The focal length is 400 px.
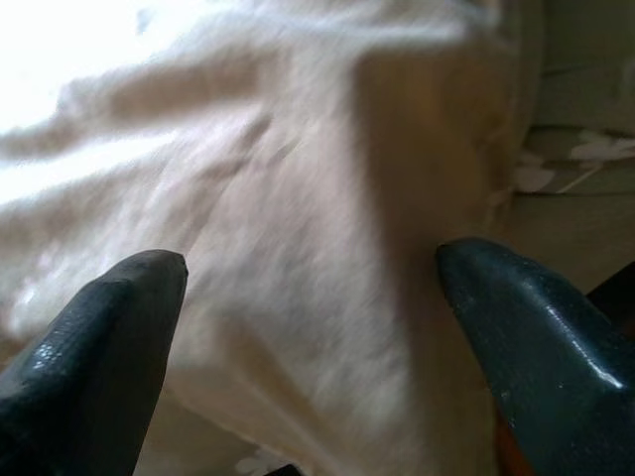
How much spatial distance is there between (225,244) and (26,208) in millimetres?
68

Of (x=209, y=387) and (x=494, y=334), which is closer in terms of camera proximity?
(x=494, y=334)

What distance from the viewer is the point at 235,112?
0.110 meters

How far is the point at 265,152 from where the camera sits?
10.5 cm

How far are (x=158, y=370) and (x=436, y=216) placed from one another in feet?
0.255

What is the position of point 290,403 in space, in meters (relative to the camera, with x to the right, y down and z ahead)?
(-0.008, 0.051, 0.118)

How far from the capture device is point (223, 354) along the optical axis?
11.4cm

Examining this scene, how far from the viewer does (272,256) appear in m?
0.107

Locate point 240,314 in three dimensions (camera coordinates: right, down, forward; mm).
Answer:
(-21, 23, 110)

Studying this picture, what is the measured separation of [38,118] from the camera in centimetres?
12.8

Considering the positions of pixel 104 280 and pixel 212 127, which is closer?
pixel 104 280

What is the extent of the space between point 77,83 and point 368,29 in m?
0.089

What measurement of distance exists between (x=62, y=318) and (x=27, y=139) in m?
0.096

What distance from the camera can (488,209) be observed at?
123 millimetres

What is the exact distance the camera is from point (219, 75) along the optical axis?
0.365ft

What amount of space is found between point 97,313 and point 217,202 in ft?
0.165

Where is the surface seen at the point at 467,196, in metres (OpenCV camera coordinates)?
(0.044, -0.011, 0.117)

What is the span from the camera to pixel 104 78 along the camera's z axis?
11.8cm

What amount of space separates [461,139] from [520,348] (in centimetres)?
6.5

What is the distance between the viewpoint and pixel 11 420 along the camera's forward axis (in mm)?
50
